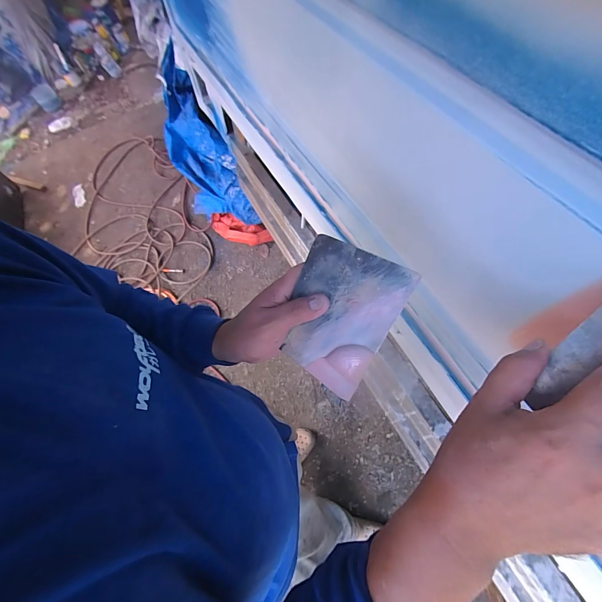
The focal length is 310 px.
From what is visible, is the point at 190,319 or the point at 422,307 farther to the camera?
the point at 422,307

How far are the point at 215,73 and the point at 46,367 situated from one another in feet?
3.061

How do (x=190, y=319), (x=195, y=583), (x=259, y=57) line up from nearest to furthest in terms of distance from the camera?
(x=195, y=583) < (x=190, y=319) < (x=259, y=57)

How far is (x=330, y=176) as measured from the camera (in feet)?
1.666

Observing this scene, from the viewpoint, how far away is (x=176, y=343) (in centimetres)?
35.0

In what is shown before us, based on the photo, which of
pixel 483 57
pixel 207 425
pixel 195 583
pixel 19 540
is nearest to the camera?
pixel 19 540

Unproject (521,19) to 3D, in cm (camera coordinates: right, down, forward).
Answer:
(13.0, -16.6, 18.5)

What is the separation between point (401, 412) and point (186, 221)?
174.9 centimetres

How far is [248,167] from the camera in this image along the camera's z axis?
1.107 metres

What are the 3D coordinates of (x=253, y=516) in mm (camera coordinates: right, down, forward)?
(-49, 220, 321)

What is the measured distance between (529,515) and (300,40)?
561 millimetres

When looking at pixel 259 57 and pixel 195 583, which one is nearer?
pixel 195 583

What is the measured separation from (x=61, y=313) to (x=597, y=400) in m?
0.353

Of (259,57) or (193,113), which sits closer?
(259,57)

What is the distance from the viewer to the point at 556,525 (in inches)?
6.82

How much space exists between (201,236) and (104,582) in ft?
6.165

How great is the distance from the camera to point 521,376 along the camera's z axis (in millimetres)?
205

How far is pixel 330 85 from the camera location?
416 mm

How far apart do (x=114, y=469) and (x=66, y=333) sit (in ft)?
0.351

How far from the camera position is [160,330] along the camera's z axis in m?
0.356

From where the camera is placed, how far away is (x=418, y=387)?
2.242 ft

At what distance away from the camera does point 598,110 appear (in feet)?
0.580

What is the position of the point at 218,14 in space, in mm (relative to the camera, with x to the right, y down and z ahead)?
(-171, -597, 654)
